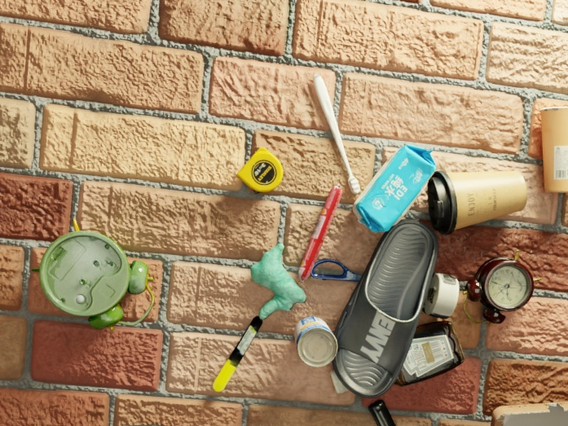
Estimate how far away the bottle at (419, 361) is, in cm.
110.4
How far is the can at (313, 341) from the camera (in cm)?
103.9
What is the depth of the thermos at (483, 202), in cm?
108.3
